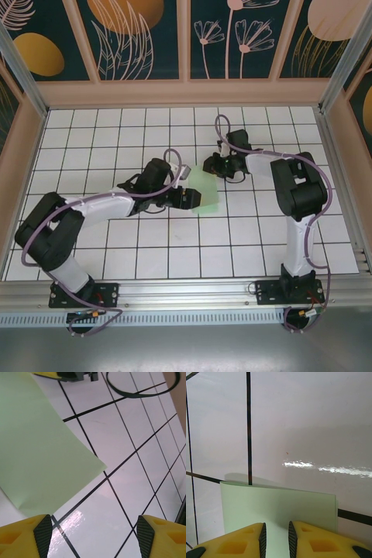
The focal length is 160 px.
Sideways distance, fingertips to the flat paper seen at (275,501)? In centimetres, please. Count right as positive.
-0.2
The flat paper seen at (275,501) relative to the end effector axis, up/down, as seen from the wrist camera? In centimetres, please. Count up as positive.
0.9
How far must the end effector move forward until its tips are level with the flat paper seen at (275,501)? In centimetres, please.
1.5
